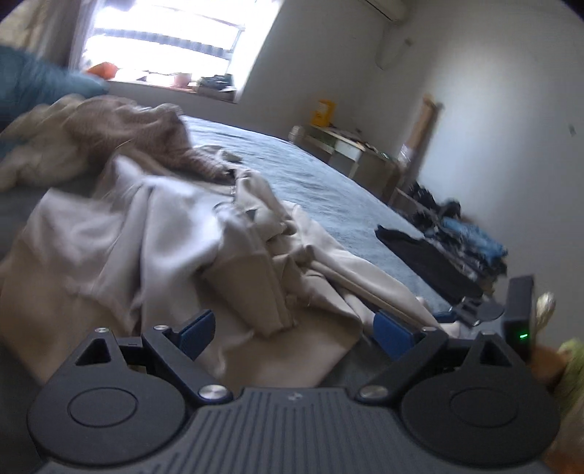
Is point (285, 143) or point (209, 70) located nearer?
point (285, 143)

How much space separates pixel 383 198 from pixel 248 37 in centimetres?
198.5

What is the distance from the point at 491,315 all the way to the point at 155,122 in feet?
2.54

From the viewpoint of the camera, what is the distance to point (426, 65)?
1811 millimetres

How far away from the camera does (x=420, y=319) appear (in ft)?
1.07

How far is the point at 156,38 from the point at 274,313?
296.3 cm

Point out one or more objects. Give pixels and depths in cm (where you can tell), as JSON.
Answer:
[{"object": "folded black garment", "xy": [426, 255], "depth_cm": 66.8}, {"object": "brown-and-white knit sweater", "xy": [138, 128], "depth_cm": 51.1}, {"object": "beige garment", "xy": [164, 237], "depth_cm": 24.7}, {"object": "grey bed cover", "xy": [310, 171]}, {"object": "blue duvet", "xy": [36, 84]}, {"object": "desk", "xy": [346, 150], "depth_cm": 201.0}]

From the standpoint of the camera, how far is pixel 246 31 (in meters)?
2.05

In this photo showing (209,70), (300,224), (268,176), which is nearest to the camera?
(300,224)

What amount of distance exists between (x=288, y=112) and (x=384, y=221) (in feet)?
5.96

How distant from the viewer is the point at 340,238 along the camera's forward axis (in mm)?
570

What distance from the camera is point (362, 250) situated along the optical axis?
1.844ft

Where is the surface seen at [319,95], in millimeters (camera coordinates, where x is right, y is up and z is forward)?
(240, 1443, 2241)

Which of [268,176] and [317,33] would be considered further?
[317,33]

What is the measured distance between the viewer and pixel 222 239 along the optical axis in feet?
0.91

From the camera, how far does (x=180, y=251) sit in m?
0.24

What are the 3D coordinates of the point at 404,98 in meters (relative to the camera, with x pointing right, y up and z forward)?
(1.001, 1.365, 2.032)

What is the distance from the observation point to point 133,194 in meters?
0.29
